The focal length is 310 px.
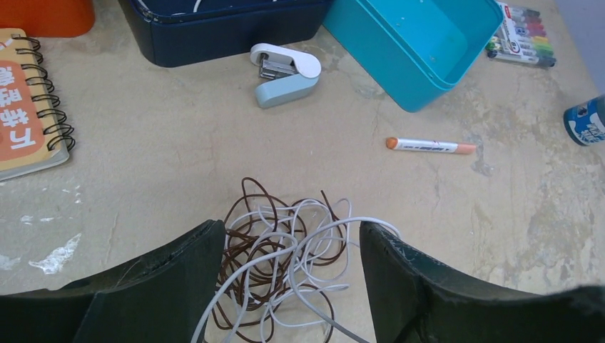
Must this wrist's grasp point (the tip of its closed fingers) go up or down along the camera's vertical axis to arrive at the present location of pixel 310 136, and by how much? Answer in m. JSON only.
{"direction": "up", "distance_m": 0.062}

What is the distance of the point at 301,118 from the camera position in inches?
11.89

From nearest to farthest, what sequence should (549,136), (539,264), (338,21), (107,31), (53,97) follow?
(53,97) → (107,31) → (338,21) → (539,264) → (549,136)

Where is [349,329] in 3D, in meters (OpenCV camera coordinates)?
(0.036, 0.133, 0.263)

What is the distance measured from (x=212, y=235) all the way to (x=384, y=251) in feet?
0.227

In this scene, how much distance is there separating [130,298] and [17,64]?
24.5cm

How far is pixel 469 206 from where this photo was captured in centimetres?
35.2

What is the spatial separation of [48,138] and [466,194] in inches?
15.62

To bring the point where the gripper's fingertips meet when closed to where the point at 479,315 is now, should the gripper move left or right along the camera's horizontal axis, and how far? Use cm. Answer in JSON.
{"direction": "right", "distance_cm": 3.5}

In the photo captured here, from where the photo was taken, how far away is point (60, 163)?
21.9 centimetres

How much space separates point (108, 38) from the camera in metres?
0.255

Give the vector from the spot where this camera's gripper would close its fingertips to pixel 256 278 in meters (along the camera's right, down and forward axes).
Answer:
(-0.033, 0.058, 0.097)

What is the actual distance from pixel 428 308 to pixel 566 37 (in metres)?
0.709

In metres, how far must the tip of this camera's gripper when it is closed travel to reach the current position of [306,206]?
0.131

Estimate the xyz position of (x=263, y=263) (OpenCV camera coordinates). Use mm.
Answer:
(-35, 72, 249)

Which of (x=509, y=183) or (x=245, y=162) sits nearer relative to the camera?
(x=245, y=162)

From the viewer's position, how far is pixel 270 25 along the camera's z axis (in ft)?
0.906

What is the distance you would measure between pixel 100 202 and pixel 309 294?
176mm

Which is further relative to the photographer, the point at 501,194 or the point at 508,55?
the point at 508,55

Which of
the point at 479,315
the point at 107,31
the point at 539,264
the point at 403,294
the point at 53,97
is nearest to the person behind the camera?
the point at 479,315

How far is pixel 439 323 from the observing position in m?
0.062

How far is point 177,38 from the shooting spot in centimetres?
23.7

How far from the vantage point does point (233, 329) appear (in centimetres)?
22.7

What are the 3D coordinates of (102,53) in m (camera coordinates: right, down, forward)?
(-0.169, -0.099, 0.250)

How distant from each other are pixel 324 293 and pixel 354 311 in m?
0.033

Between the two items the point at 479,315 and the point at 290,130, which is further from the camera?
the point at 290,130

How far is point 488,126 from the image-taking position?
40.3 centimetres
